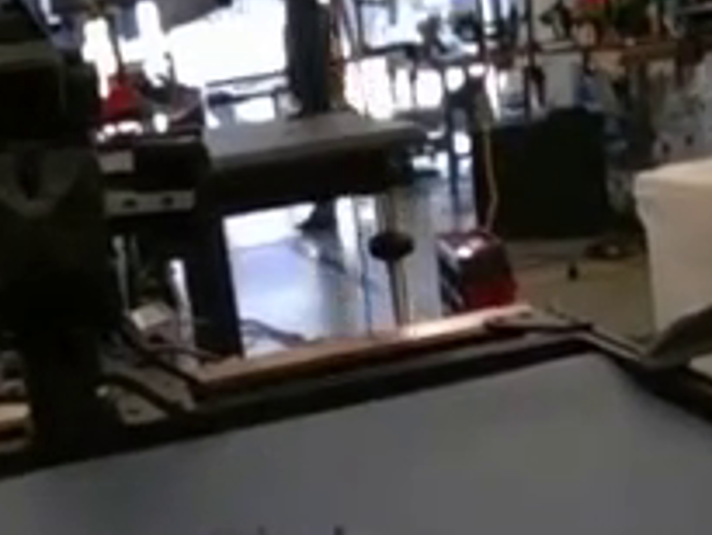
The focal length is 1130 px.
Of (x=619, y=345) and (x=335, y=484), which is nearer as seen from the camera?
(x=335, y=484)

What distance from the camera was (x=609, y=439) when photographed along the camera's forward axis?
26.30 inches

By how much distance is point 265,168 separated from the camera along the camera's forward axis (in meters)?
1.180

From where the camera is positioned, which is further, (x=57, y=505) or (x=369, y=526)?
(x=57, y=505)

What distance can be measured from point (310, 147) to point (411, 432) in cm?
53.9

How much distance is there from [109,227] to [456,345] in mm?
347

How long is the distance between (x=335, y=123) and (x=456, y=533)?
2.996 ft

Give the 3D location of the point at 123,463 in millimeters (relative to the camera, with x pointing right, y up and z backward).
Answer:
(-153, -128, -719)

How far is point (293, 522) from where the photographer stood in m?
0.596

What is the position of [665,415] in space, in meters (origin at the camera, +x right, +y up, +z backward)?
(0.181, -0.090, -0.697)

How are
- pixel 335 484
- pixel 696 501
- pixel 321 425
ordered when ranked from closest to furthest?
pixel 696 501, pixel 335 484, pixel 321 425

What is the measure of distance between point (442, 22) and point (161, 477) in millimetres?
4807

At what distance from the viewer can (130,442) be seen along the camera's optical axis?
29.25 inches

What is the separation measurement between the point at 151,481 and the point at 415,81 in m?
4.735

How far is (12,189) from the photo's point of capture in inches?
21.65

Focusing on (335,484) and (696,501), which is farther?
(335,484)

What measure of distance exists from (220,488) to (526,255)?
426.4 cm

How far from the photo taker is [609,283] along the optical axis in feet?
13.875

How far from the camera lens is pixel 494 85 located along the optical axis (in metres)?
5.217

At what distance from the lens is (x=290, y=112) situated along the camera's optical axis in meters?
1.672

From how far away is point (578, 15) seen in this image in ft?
16.921

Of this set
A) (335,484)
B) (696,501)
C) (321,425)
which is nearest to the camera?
(696,501)

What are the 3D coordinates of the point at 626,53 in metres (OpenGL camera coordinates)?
(1.060, 0.843, -4.810)
